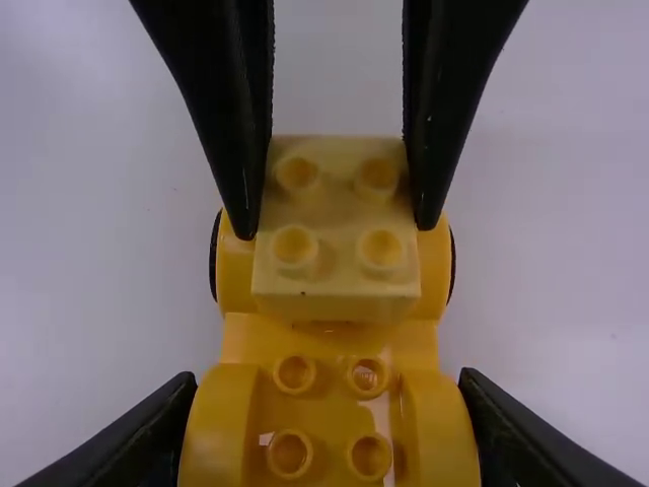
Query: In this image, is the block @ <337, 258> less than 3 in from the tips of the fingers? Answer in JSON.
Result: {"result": true}
